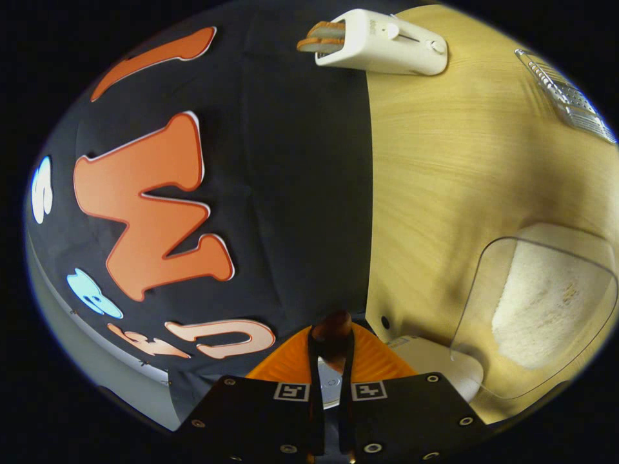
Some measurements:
Guess how far pixel (293,256) is from the lens. About 45.4 cm
Depth of pixel (297,251) from the viewer? About 45.4 cm
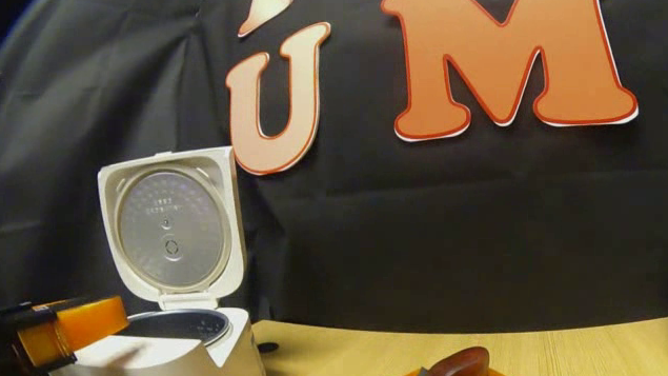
Guess how far pixel (666,171) is from the lens. About 29.6 cm
Depth of pixel (666,79) from the viewer? About 27.3 cm
